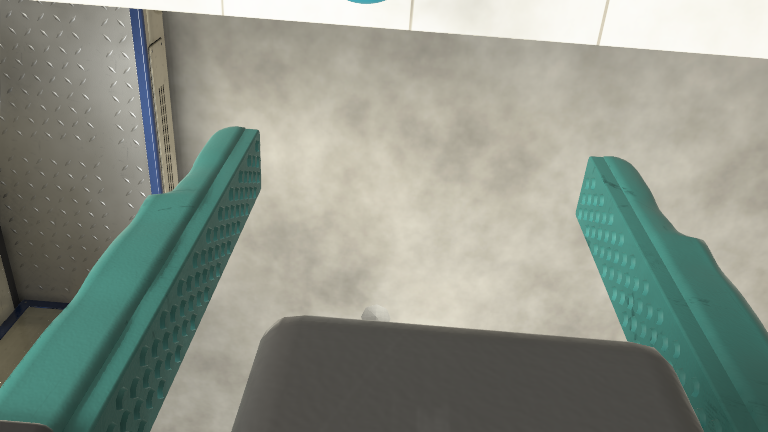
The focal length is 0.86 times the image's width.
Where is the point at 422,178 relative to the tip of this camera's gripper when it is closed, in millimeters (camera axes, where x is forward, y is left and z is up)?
(1283, -75, 71)

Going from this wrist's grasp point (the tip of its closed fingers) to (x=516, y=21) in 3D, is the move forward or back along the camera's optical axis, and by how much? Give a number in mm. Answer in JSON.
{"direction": "forward", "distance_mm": 600}

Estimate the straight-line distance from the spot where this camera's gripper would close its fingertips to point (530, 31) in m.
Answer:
0.658

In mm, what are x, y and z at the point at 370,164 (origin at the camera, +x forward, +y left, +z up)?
(1441, 29, 111)

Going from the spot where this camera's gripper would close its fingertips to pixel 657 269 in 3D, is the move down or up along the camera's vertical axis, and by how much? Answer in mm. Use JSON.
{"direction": "down", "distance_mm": 21}

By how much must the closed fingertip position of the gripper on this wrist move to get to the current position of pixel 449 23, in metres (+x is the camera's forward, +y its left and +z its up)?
(0.605, -0.067, 0.213)

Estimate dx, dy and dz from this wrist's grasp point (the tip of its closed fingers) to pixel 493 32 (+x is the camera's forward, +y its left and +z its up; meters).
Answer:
(0.608, -0.118, 0.203)

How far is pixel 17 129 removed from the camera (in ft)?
4.146

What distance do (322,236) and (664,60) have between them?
2.654 ft

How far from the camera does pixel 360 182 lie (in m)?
1.463

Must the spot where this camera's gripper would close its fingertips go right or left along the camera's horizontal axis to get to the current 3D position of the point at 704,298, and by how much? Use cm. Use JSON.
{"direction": "right", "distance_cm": 4.4}

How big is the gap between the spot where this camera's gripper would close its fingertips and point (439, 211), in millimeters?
1326

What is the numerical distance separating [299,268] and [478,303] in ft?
1.439

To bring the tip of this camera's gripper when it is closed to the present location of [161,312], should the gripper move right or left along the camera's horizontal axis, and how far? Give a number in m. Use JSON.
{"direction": "left", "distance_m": 0.043}

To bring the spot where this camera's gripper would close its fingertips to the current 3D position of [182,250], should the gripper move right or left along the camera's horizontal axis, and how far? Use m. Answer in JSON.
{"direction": "left", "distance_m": 0.044}

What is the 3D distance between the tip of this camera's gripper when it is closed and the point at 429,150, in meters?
1.259

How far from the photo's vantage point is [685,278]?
0.116 meters

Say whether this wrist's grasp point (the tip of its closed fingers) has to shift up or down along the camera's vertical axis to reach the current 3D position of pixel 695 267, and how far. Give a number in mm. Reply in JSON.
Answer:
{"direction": "down", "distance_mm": 20}

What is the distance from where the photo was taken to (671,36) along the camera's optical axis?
0.768 metres

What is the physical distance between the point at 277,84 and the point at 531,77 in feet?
1.684
